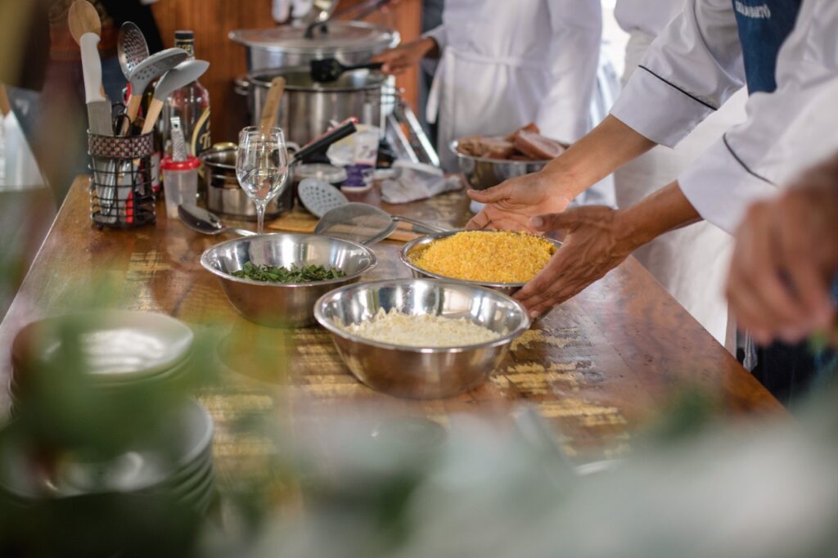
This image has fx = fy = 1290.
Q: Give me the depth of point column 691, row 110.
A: Depth: 228 cm.
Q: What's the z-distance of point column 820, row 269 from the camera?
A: Approximately 129 cm.
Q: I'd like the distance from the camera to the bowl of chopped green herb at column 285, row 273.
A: About 196 cm from the camera.
